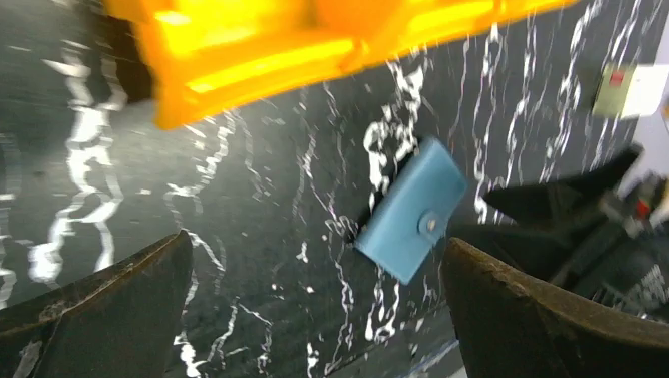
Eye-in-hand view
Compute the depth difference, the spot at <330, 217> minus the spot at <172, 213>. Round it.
0.08m.
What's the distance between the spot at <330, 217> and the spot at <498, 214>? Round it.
0.24m.
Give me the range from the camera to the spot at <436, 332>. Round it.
0.48m.
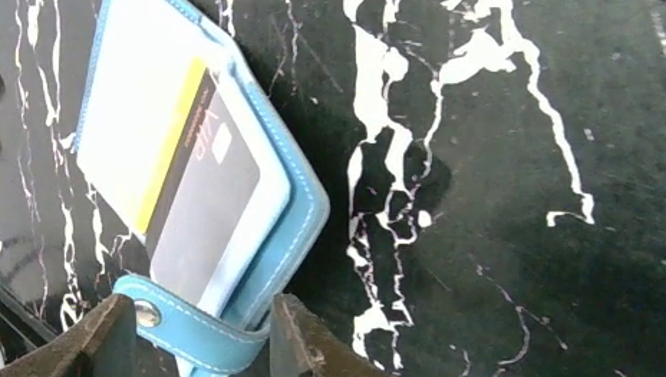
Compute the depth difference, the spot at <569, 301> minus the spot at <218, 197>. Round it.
-0.04m.
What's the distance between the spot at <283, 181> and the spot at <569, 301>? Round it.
0.08m.
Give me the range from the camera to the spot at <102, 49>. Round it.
0.26m.
